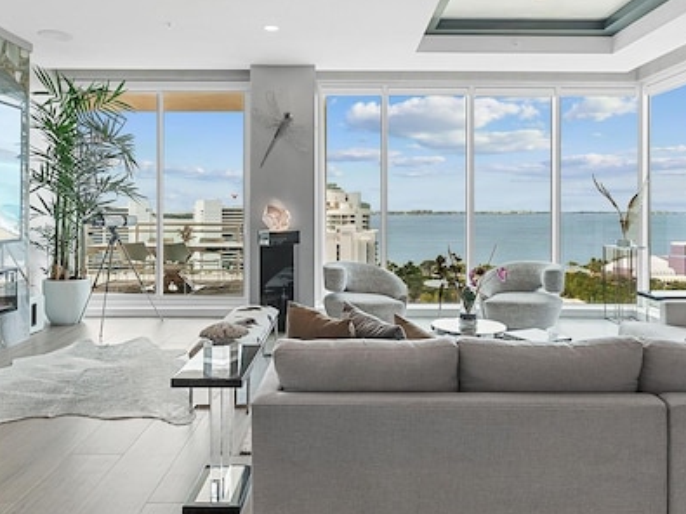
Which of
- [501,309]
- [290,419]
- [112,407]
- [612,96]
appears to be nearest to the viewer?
[290,419]

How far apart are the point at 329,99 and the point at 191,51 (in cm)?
175

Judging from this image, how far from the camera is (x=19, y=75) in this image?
604cm

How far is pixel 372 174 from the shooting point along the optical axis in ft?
24.6

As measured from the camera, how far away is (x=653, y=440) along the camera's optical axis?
2.42 m

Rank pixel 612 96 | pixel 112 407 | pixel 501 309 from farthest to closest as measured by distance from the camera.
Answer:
1. pixel 612 96
2. pixel 501 309
3. pixel 112 407

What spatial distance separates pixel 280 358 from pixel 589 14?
516 centimetres

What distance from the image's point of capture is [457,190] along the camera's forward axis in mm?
7539

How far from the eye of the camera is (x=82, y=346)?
18.7 ft

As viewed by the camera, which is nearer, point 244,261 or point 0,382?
point 0,382

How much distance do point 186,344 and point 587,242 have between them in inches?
180

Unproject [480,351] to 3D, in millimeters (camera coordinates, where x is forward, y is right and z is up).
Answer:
(2507, 511, -349)

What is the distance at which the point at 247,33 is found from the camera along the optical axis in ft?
18.5

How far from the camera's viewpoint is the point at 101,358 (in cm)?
528

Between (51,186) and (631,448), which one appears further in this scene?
(51,186)

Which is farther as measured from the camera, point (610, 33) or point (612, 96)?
point (612, 96)

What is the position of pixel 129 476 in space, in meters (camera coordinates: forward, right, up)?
(3.16, -0.99, -1.02)

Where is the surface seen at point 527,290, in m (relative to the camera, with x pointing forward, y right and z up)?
(6.50, 1.79, -0.32)

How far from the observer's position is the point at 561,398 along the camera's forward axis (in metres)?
2.45

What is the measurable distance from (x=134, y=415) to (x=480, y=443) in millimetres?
2313

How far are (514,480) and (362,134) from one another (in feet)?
18.1

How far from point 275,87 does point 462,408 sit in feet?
16.9

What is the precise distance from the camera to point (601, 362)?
8.19ft
